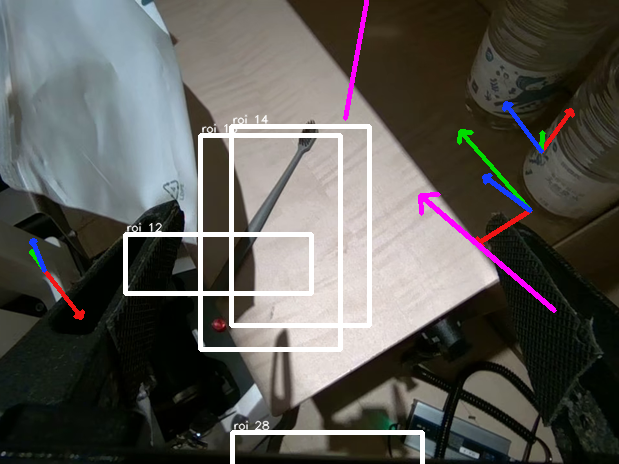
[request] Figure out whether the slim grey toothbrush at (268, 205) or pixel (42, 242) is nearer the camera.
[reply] The slim grey toothbrush at (268, 205)
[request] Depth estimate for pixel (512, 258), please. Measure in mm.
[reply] 108 millimetres
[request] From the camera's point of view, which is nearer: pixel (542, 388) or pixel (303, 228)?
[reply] Pixel (542, 388)
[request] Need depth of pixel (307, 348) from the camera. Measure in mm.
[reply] 326 millimetres
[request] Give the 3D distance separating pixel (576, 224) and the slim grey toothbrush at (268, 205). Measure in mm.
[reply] 246 millimetres
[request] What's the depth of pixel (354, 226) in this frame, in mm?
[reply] 351 millimetres
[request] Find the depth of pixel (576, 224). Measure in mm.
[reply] 327 millimetres
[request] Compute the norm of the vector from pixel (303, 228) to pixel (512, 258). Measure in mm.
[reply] 254 millimetres
